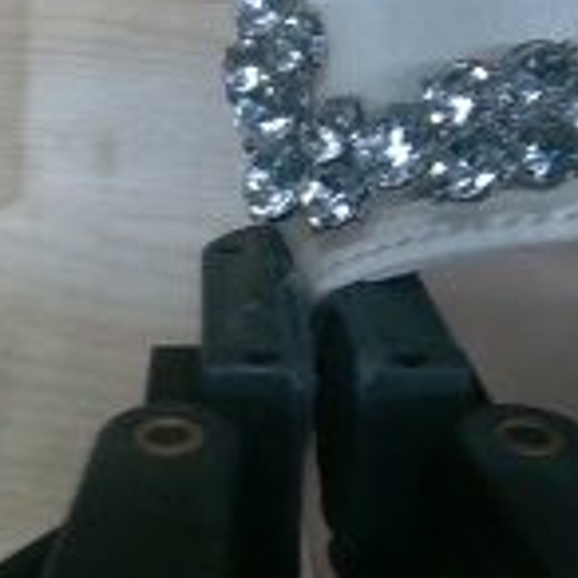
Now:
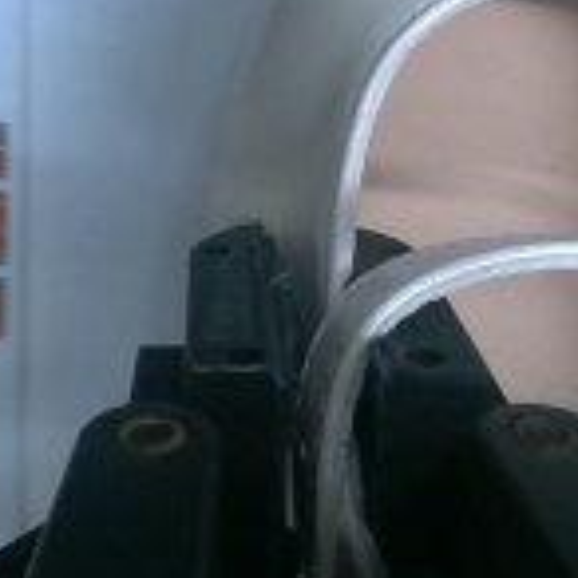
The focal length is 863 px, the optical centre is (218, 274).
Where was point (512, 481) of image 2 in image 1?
on the gripper
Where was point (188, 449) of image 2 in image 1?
on the gripper
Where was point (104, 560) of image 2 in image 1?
on the gripper
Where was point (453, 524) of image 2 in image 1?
on the gripper
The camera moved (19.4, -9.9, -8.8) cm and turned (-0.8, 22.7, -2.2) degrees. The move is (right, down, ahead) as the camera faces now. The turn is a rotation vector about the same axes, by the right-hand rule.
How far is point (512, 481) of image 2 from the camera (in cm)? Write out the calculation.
In image 1: it moves with the camera, so can't triangulate
Depth ≈ 6.7 cm
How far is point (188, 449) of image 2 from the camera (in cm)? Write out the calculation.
In image 1: it moves with the camera, so can't triangulate
Depth ≈ 7.1 cm
